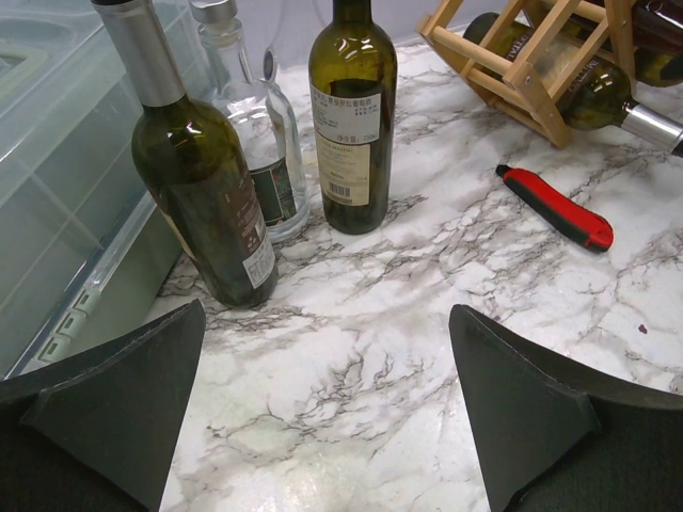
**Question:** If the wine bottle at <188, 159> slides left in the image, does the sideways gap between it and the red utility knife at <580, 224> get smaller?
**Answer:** no

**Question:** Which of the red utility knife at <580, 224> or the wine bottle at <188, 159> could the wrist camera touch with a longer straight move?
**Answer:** the red utility knife

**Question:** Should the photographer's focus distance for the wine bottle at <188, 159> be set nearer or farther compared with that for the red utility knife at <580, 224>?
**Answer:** nearer

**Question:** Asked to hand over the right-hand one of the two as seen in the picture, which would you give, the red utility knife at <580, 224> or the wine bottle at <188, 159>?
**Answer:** the red utility knife

